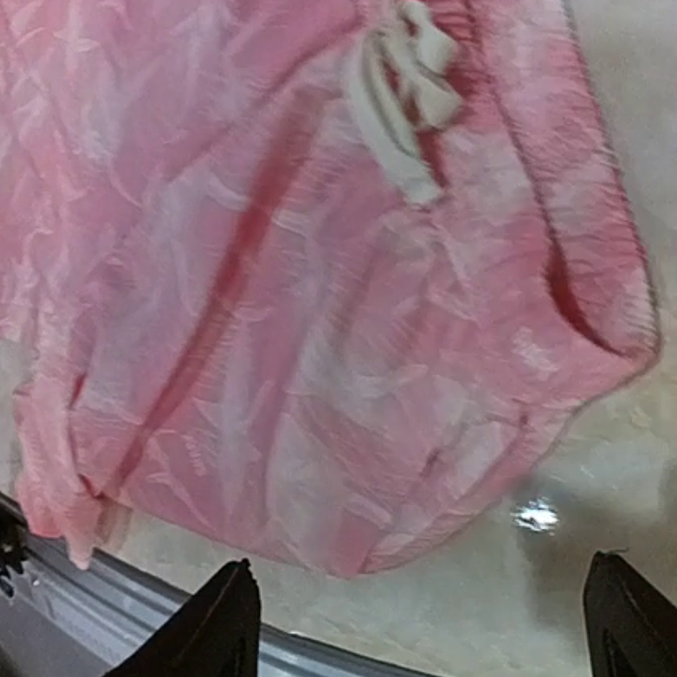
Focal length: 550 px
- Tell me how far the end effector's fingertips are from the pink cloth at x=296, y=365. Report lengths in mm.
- 175 millimeters.
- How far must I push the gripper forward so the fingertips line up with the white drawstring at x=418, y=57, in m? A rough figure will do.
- 0.15 meters.
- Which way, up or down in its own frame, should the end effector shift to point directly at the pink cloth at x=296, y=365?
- The gripper should go down.
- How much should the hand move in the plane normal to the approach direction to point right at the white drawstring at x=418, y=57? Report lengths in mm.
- 1 millimeter to the right / 92 millimeters up.
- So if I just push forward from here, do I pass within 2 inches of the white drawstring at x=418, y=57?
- No.
